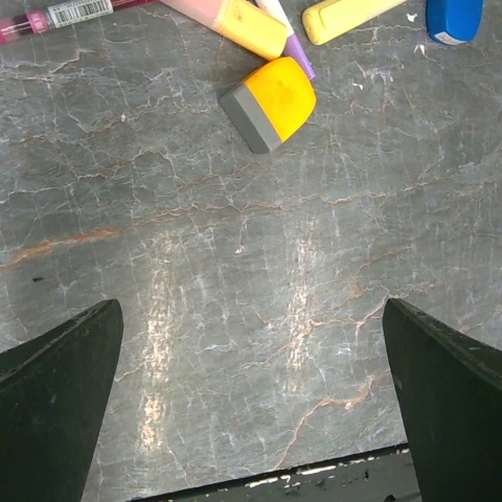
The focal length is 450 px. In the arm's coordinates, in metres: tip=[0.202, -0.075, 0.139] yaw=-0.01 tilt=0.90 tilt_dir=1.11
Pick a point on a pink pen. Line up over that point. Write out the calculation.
Pink pen: pixel (37, 21)
Where the gripper would land: (144, 263)
Offset right in the picture ≈ -0.053 m
Offset up in the picture ≈ 0.122 m
Picture right, in the arm's axes = (cos(yaw), sin(yaw)) = (cos(-0.01), sin(-0.01)) = (1.000, -0.010)
Picture up, in the arm's axes = (-sin(yaw), cos(yaw)) = (0.010, 1.000)
Move = offset right × picture right + offset up × picture up = -0.053 × (1.000, -0.010) + 0.122 × (0.010, 1.000) = (-0.052, 0.123) m
Target = tip + move = (0.202, -0.075) + (-0.052, 0.123) = (0.150, 0.048) m
Length of the move = √((-0.052)² + 0.123²) = 0.134 m
Lined up before the move (within 0.02 m)? 0.134 ≥ 0.02, so no
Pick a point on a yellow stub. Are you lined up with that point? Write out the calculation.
Yellow stub: pixel (279, 86)
Where the gripper would land: (144, 263)
Offset right in the picture ≈ 0.078 m
Offset up in the picture ≈ 0.106 m
Picture right, in the arm's axes = (cos(yaw), sin(yaw)) = (cos(-0.01), sin(-0.01)) = (1.000, -0.010)
Picture up, in the arm's axes = (-sin(yaw), cos(yaw)) = (0.010, 1.000)
Move = offset right × picture right + offset up × picture up = 0.078 × (1.000, -0.010) + 0.106 × (0.010, 1.000) = (0.079, 0.105) m
Target = tip + move = (0.202, -0.075) + (0.079, 0.105) = (0.281, 0.030) m
Length of the move = √(0.079² + 0.105²) = 0.131 m
Lined up (within 0.02 m)? 0.131 ≥ 0.02, so no
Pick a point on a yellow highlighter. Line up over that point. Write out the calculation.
Yellow highlighter: pixel (323, 23)
Where the gripper would land: (144, 263)
Offset right in the picture ≈ 0.113 m
Offset up in the picture ≈ 0.151 m
Picture right, in the arm's axes = (cos(yaw), sin(yaw)) = (cos(-0.01), sin(-0.01)) = (1.000, -0.010)
Picture up, in the arm's axes = (-sin(yaw), cos(yaw)) = (0.010, 1.000)
Move = offset right × picture right + offset up × picture up = 0.113 × (1.000, -0.010) + 0.151 × (0.010, 1.000) = (0.115, 0.150) m
Target = tip + move = (0.202, -0.075) + (0.115, 0.150) = (0.317, 0.075) m
Length of the move = √(0.115² + 0.150²) = 0.189 m
Lined up before the move (within 0.02 m)? 0.189 ≥ 0.02, so no
